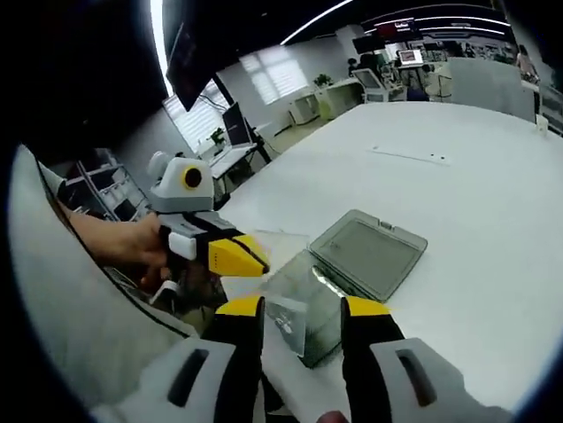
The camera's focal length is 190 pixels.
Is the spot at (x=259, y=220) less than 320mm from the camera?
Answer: Nope.
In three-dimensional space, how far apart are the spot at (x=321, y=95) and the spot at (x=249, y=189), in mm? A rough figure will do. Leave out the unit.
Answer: 3783
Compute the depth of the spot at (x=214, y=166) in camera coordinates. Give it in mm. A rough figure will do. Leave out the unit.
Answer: 1095
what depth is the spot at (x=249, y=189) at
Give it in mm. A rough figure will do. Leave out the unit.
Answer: 777
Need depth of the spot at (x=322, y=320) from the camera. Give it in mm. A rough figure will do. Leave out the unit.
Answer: 241
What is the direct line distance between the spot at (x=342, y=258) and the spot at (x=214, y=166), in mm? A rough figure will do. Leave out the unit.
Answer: 1029
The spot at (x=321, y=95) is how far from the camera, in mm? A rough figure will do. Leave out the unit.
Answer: 3468
